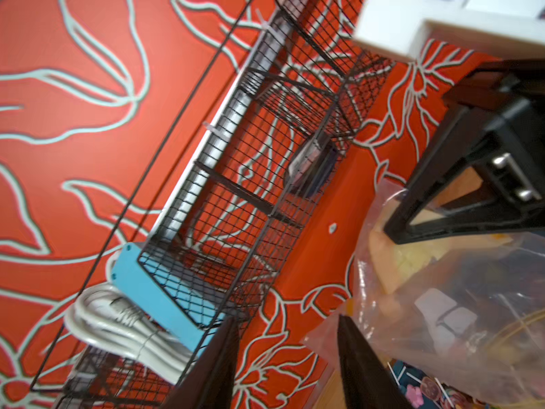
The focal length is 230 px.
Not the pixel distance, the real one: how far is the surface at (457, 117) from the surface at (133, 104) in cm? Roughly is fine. About 34 cm.
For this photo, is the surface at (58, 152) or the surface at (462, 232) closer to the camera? The surface at (462, 232) is nearer the lens.
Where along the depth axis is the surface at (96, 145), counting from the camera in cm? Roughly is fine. About 30 cm.
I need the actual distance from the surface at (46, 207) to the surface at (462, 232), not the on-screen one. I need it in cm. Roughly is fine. Close to 43 cm.
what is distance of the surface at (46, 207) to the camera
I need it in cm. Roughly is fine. That's 30 cm.
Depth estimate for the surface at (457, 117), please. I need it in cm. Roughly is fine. Maybe 11 cm.
